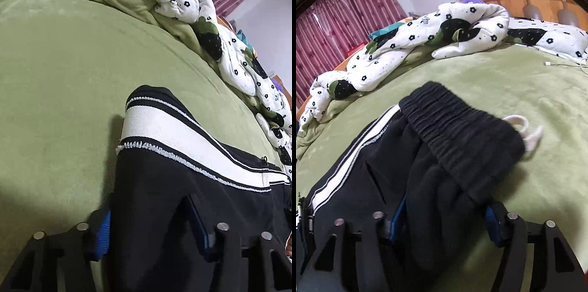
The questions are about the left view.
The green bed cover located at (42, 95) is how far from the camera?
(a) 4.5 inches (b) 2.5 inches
a
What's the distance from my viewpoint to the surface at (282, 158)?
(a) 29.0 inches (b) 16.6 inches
a
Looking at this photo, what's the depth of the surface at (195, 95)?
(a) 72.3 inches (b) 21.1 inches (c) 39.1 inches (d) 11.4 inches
d
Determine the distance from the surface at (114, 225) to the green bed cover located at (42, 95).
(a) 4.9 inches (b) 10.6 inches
a
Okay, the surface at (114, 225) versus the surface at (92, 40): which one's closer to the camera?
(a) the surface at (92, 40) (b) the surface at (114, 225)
b
